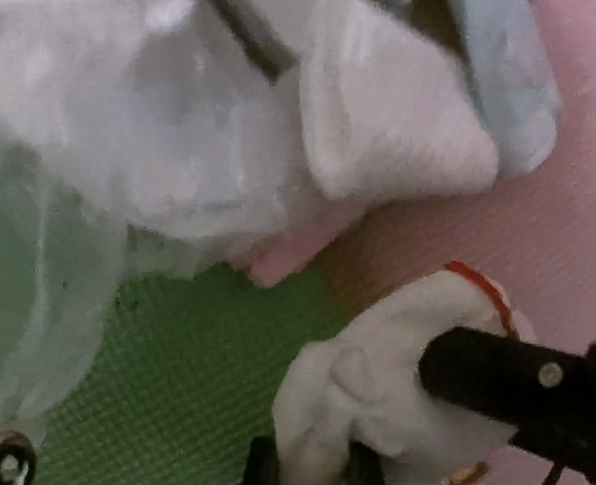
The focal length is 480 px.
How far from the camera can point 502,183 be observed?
6.02 inches

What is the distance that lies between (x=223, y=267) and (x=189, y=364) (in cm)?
2.7

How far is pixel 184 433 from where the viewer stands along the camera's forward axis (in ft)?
0.400

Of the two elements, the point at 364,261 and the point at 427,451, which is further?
the point at 364,261

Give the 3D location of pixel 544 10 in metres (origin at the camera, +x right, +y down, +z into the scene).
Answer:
(0.097, -0.100, 0.160)

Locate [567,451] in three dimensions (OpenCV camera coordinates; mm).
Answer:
(57, 41, 81)

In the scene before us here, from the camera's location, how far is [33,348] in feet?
0.368

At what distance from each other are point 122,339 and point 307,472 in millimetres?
59

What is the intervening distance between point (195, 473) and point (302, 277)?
0.065 metres

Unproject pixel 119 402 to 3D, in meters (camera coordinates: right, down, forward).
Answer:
(-0.049, 0.041, 0.117)

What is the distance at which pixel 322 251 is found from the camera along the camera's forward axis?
0.135 metres

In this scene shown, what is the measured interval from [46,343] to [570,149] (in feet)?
0.629

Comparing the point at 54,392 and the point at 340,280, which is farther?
the point at 340,280

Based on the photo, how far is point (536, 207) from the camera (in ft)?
0.519

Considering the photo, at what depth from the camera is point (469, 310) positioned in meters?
0.104

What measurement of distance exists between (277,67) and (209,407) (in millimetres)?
99

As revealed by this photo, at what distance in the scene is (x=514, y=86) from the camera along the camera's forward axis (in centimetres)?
12.8

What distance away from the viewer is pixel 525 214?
6.16 inches

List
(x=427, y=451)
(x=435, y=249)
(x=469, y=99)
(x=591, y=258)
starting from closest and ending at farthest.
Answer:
(x=427, y=451)
(x=469, y=99)
(x=435, y=249)
(x=591, y=258)

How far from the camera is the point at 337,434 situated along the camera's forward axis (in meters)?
0.095

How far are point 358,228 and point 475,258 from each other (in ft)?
0.141

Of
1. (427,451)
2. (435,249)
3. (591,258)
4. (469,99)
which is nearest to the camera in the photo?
(427,451)

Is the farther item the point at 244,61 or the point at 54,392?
the point at 244,61
